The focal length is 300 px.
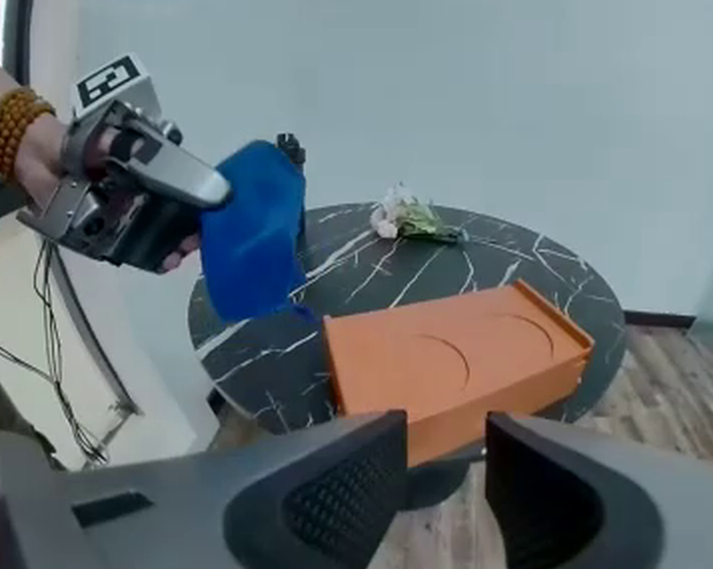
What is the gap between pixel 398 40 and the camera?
104.1cm

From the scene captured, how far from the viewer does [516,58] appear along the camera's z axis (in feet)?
3.041

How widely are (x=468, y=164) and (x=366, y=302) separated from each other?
3.405 feet

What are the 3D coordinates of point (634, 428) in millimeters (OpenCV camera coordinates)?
(1098, 641, 837)

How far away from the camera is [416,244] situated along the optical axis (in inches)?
25.34

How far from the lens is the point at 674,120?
75.6 cm

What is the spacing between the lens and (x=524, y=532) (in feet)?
0.207

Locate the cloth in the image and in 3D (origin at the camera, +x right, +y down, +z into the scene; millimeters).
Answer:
(254,234), at (-69, -32, 206)

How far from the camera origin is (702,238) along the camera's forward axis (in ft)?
2.982

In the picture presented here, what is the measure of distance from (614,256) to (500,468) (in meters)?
1.666

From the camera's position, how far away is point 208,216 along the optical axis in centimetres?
20.8

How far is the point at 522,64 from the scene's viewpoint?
929 millimetres

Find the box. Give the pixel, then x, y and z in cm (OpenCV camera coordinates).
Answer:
[450,358], at (8.2, 6.8, 25.9)

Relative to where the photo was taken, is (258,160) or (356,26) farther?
(356,26)

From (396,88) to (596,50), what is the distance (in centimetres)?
89.2

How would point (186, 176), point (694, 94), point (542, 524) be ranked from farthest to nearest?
point (694, 94) > point (186, 176) > point (542, 524)

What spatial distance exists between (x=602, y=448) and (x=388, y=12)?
1493 mm

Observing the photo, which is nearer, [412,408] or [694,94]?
[412,408]

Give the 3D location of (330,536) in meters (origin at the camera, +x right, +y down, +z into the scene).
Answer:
(-0.011, 0.069, 0.072)
